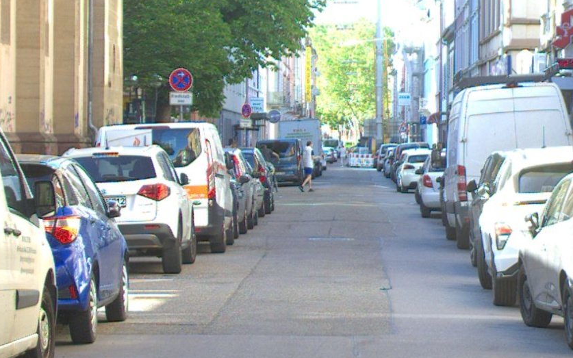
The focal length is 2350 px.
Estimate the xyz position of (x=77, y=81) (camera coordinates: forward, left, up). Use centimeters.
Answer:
(5409, 481, 224)

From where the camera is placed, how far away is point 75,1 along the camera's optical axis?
53989mm

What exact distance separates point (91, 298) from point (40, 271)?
3015 mm

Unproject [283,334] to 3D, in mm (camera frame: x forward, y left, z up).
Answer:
(20161, 22, -1324)

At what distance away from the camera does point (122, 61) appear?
60408 millimetres

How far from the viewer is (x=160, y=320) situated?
71.3ft

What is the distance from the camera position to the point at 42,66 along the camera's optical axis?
1894 inches

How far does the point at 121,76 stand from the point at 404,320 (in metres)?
38.7

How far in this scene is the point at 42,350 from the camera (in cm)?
1527

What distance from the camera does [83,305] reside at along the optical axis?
1818 centimetres

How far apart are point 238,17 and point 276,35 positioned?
205 cm

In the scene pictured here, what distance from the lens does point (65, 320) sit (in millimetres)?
16388

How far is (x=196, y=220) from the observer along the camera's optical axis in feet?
95.2

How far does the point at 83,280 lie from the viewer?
715 inches

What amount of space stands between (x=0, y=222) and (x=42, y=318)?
159cm

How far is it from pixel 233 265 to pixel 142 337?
12.2 meters

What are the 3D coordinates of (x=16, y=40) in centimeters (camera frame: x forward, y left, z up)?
(4202, 481, 245)
